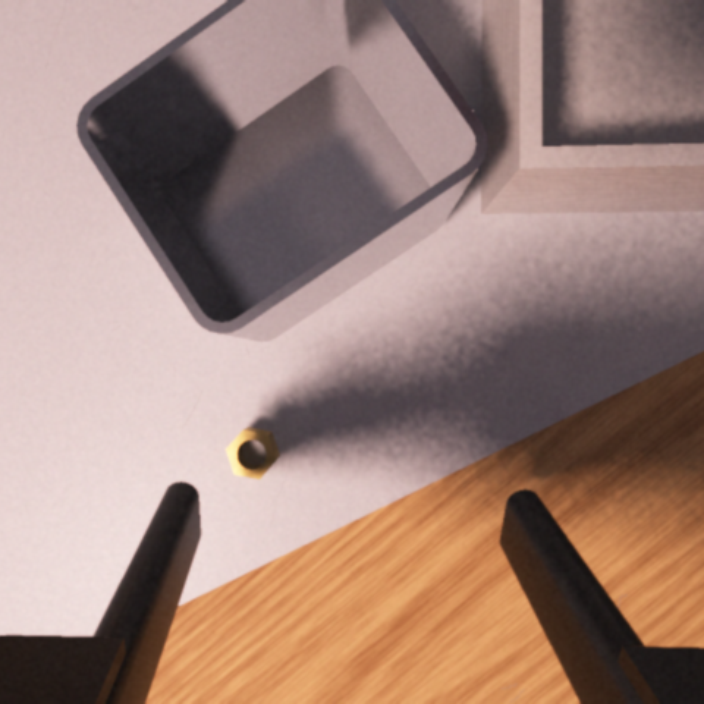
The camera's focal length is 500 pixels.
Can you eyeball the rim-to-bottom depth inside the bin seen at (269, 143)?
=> 42 mm
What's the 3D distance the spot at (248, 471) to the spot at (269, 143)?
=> 95 mm
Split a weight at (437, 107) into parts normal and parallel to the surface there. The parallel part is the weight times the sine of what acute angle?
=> 90 deg
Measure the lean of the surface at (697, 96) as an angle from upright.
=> 90 deg
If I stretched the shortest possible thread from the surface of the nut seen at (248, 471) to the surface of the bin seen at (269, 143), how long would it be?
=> 25 mm
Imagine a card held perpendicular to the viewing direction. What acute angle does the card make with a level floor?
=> 1 deg
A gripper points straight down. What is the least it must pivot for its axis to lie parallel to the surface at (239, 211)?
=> 90 deg
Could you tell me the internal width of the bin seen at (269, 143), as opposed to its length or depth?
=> 55 mm
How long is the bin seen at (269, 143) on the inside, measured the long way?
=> 66 mm
